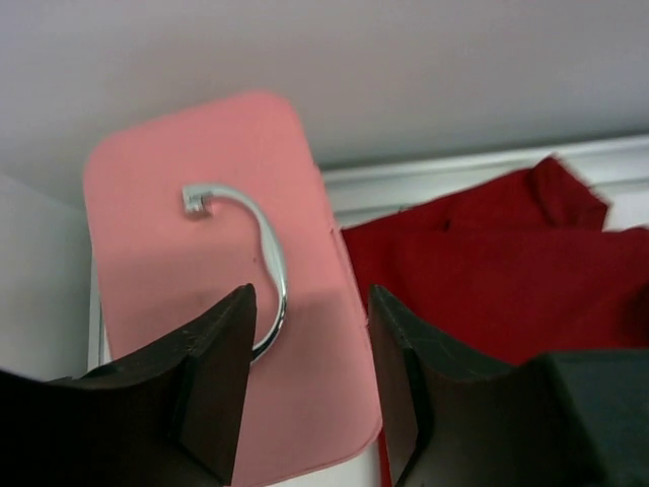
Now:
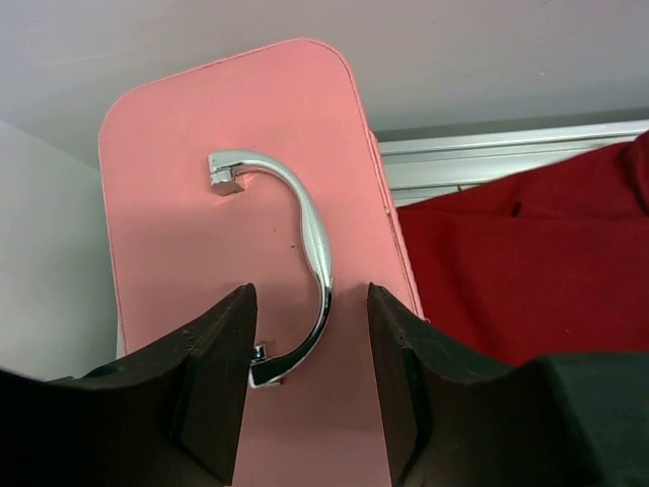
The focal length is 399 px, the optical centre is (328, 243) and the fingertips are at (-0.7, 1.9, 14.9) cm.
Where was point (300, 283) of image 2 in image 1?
[261, 291]
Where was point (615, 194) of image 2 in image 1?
[525, 209]
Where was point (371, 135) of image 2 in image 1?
[316, 167]
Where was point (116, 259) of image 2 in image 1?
[101, 282]
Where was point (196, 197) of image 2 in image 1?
[171, 223]
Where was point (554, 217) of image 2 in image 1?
[478, 230]
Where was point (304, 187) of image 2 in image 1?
[263, 211]
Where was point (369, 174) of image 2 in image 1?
[316, 199]
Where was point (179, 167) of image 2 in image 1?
[158, 200]
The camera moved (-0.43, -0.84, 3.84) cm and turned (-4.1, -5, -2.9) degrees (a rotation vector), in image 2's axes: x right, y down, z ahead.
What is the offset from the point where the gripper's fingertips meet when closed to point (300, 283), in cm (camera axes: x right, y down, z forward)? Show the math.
Match in image 1: (261, 291)
Lens distortion: small
Corrected for the turn = (261, 291) rotated by (4.1, 5, 2.9) degrees = (295, 259)
Shift in y = 259 − 283 = -24 px
Pixels from centre = 259 − 243 = 16 px
Depth = (focal length × move down − pixels from centre × move ahead) ÷ shift = (399 × (-0.84) − 16 × 3.84) ÷ (-24) = (-335.16 − 61.44) ÷ (-24) = -396.6 ÷ (-24) = 16.5 cm
Right of the camera = (x − centre x) × depth ÷ focal length = (300 − 328) × 16.5 ÷ 399 = -1.2 cm
Down from the camera = (y − centre y) × depth ÷ focal length = (283 − 243) × 16.5 ÷ 399 = 1.7 cm
From the fingertips = (right, down, depth) − fingertips = (-1.2, 1.7, 16.5) − (-0.7, 1.9, 14.9) = (-0.5, -0.2, 1.6) cm
Would the fingertips close on that exact spot? maybe
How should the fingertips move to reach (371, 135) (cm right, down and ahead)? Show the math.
Match in image 1: (316, 167)
Lens distortion: small, but the parallax is too slight for a reliable depth
Estimated depth ≈ 17.1 cm
Right of the camera = (x − centre x) × depth ÷ focal length = (371 − 328) × 17.1 ÷ 399 = 1.8 cm
Down from the camera = (y − centre y) × depth ÷ focal length = (135 − 243) × 17.1 ÷ 399 = -4.6 cm
From the fingertips = (right, down, depth) − fingertips = (1.8, -4.6, 17.1) − (-0.7, 1.9, 14.9) = (2.5, -6.5, 2.2) cm
Would the fingertips close on that exact spot? no
